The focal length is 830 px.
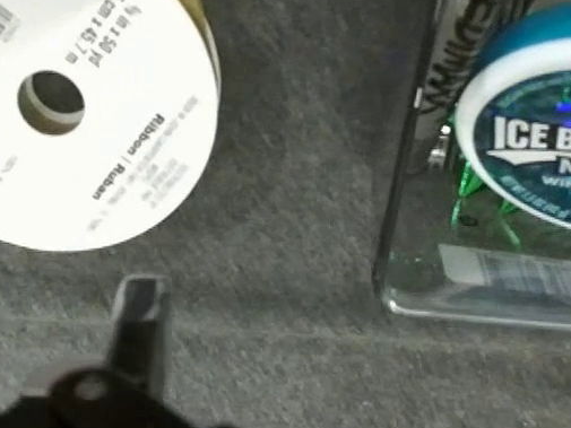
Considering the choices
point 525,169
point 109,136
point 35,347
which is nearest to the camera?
point 525,169

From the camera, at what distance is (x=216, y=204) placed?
28.8 centimetres

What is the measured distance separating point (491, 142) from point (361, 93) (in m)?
0.083

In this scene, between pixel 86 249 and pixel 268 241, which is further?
pixel 268 241

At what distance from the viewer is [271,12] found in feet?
0.857

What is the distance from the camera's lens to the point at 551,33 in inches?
6.88

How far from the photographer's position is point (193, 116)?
0.831ft

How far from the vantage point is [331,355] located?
0.316m

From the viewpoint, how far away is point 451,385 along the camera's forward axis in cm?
32.5

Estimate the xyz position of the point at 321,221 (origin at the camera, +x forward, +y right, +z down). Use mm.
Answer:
(293, 12, 3)

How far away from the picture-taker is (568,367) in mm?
323

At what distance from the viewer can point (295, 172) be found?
0.934 feet

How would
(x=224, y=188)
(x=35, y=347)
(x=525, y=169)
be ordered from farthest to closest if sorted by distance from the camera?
1. (x=35, y=347)
2. (x=224, y=188)
3. (x=525, y=169)

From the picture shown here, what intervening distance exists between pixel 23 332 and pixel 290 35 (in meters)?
0.148

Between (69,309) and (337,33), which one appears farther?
(69,309)

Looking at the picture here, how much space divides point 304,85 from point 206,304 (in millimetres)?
90

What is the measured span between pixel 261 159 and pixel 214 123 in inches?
1.27

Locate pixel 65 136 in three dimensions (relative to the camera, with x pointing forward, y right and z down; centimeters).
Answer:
(25.5, -6.9, -2.4)

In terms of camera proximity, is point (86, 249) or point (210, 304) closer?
point (86, 249)

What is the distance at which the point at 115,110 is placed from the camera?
0.826 feet

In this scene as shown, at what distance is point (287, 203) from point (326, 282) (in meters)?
0.035

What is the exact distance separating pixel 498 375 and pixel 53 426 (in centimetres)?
24.4

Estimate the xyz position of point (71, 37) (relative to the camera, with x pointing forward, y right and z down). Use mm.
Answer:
(241, -63, -52)
